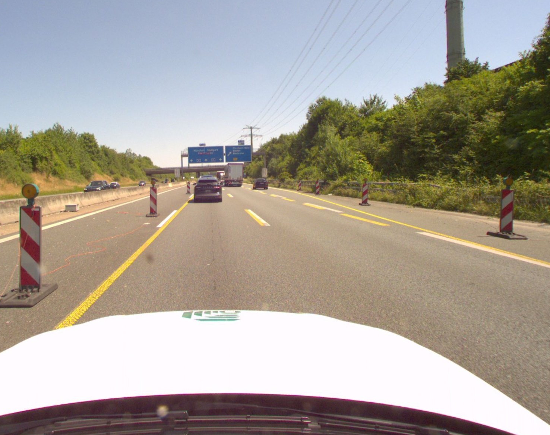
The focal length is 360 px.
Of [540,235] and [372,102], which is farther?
[372,102]

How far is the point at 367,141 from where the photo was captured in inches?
1395

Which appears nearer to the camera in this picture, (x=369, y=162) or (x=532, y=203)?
(x=532, y=203)

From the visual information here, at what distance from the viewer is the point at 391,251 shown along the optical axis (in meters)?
8.04

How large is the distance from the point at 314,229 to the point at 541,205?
857 centimetres

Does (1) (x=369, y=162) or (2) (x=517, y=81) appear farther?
(1) (x=369, y=162)

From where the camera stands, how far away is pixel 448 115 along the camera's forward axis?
85.9ft

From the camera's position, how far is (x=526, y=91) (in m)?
19.4

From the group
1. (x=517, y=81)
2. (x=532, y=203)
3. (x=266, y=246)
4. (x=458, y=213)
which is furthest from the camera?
(x=517, y=81)

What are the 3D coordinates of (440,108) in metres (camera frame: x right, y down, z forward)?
(11.26, -7.69, 27.42)

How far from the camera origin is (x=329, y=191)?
34593 mm

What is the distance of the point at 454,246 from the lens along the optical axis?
8830mm

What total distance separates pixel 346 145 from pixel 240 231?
28500 millimetres

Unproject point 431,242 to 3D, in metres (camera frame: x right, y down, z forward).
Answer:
(3.50, 0.51, 9.48)

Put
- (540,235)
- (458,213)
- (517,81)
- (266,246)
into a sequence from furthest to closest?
(517,81) → (458,213) → (540,235) → (266,246)

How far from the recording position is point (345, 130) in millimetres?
52745

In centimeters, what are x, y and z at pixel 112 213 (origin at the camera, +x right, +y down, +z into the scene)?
(-734, -13, 1518)

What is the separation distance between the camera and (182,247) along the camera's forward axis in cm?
775

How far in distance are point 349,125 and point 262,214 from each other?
131ft

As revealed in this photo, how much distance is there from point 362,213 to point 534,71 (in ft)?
46.5

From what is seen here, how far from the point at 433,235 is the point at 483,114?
61.9 feet

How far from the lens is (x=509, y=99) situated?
24929 millimetres

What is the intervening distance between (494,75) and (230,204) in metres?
21.3
